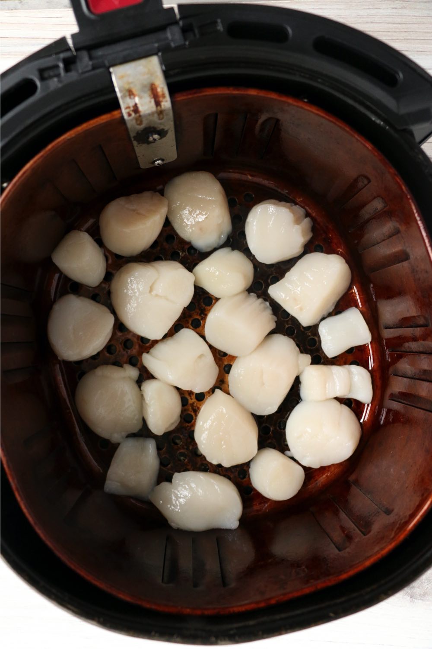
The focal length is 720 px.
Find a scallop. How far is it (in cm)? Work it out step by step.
Position in the image: (199, 502)
Opposite edges: (150, 495), (242, 507)
Apparent size = √((242 - 150)² + (507 - 495)²) = 93 px
Actual size ≈ 4.6 cm
Distance from the camera = focal length · actual size / apparent size = 720 · 4.6 / 93 = 35.6 cm
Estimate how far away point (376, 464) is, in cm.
35.8
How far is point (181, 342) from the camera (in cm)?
35.9
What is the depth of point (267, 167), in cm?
37.7
